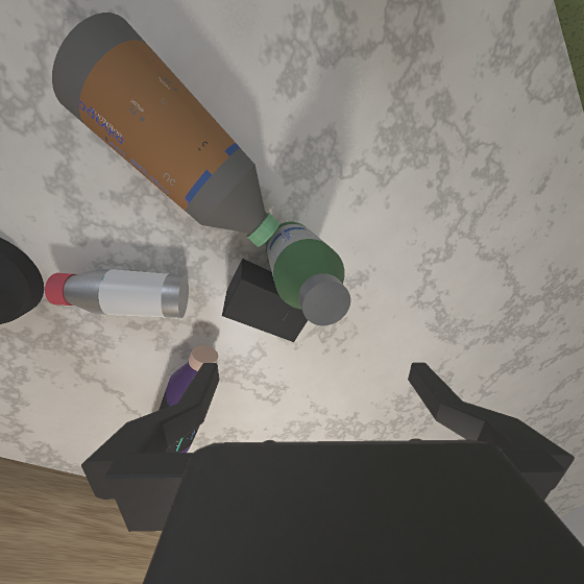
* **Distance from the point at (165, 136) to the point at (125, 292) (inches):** 5.4
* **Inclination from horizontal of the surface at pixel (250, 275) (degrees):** 90
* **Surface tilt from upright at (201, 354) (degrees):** 0
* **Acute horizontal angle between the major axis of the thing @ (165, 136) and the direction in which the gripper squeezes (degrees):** 46
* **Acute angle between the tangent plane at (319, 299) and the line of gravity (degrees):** 90
